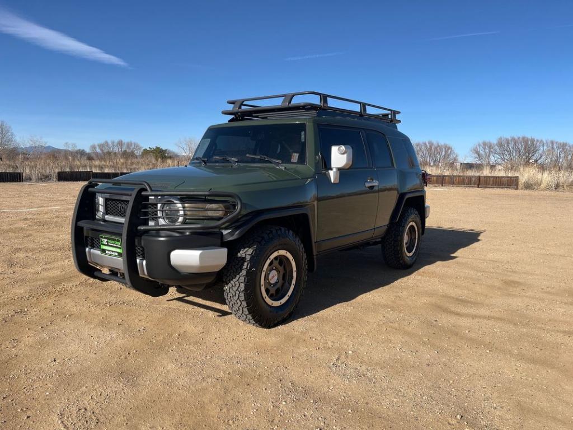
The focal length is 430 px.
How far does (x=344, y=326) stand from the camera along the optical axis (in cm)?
420

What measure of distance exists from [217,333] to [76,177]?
28539mm

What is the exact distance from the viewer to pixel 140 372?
3.27 m

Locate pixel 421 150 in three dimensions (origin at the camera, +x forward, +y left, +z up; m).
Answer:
(69.62, -22.05, 10.54)

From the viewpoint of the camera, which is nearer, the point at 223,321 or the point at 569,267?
the point at 223,321

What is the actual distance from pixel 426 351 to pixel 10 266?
562 centimetres

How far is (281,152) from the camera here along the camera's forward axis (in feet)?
16.0

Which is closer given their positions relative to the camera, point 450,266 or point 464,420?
point 464,420

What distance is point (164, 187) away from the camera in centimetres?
384

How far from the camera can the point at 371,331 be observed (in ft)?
13.5

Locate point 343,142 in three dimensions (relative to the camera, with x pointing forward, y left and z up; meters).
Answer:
(5.32, -0.71, 0.90)

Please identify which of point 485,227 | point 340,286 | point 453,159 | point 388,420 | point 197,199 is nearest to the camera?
point 388,420

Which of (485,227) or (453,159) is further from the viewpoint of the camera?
(453,159)

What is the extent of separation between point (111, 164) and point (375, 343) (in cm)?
4196

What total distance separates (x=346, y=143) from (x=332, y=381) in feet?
10.1

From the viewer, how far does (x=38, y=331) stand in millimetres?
3969

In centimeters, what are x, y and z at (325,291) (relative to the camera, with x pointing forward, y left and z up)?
(530, -48, -96)

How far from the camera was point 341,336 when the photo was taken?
3.97 m

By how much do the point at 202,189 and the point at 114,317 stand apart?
5.75ft

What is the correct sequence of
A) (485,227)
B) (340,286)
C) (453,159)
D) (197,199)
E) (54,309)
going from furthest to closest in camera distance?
(453,159)
(485,227)
(340,286)
(54,309)
(197,199)

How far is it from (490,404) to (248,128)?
379cm

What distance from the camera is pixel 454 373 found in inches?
131

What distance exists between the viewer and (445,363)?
3.48m
